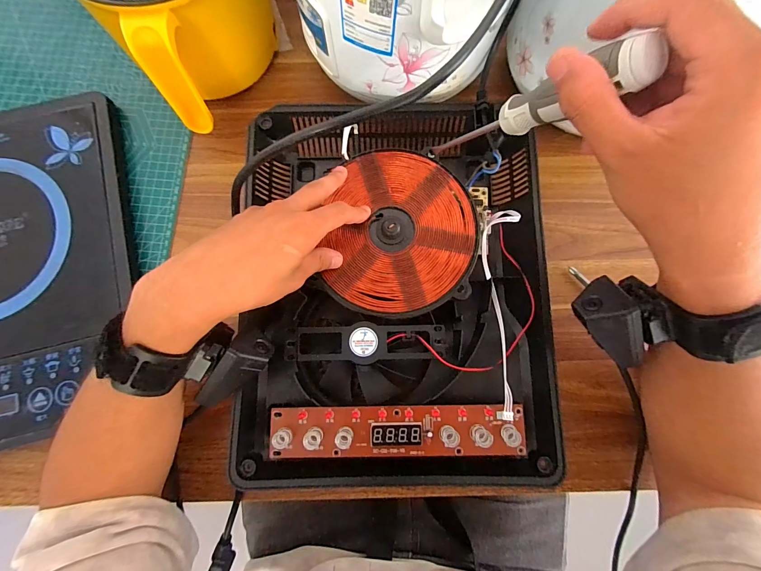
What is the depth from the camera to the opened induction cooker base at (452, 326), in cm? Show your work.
Edges: (404, 107), (404, 487)
True size across the view: about 36.8 cm
Size in the image = 487 - 107 = 380 px
Focal length: about 330 px
Depth = focal length * true size / size in the image = 330 * 36.8 / 380 = 32.0 cm
